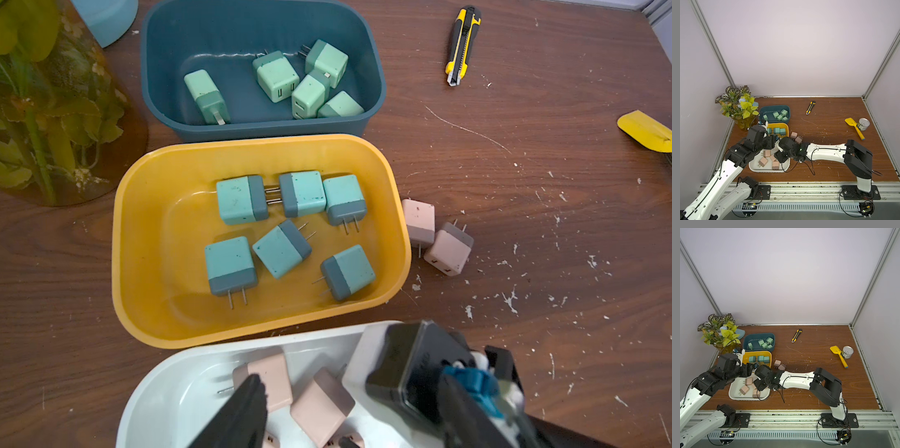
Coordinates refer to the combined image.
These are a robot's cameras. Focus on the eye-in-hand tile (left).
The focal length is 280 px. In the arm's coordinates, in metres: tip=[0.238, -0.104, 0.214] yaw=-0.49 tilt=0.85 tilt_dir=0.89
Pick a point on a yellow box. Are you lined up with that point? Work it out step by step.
Yellow box: pixel (134, 212)
Where the gripper would land if it went straight down: (305, 350)
Offset right in the picture ≈ -0.156 m
Offset up in the picture ≈ 0.108 m
Picture right, in the arm's axes = (cos(yaw), sin(yaw)) = (cos(-0.49), sin(-0.49)) = (0.882, -0.471)
Picture up, in the arm's axes = (-sin(yaw), cos(yaw)) = (0.471, 0.882)
Move = offset right × picture right + offset up × picture up = -0.156 × (0.882, -0.471) + 0.108 × (0.471, 0.882) = (-0.087, 0.169) m
Goal = tip + move = (0.238, -0.104) + (-0.087, 0.169) = (0.151, 0.065) m
Length of the move = √((-0.087)² + 0.169²) = 0.190 m
Lined up (within 0.02 m)? 0.190 ≥ 0.02, so no
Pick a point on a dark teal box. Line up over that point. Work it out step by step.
Dark teal box: pixel (155, 38)
Where the gripper would land if it went straight down: (305, 350)
Offset right in the picture ≈ -0.174 m
Offset up in the picture ≈ 0.287 m
Picture right, in the arm's axes = (cos(yaw), sin(yaw)) = (cos(-0.49), sin(-0.49)) = (0.882, -0.471)
Picture up, in the arm's axes = (-sin(yaw), cos(yaw)) = (0.471, 0.882)
Move = offset right × picture right + offset up × picture up = -0.174 × (0.882, -0.471) + 0.287 × (0.471, 0.882) = (-0.018, 0.335) m
Goal = tip + move = (0.238, -0.104) + (-0.018, 0.335) = (0.220, 0.231) m
Length of the move = √((-0.018)² + 0.335²) = 0.335 m
Already lined up (within 0.02 m)? 0.335 ≥ 0.02, so no
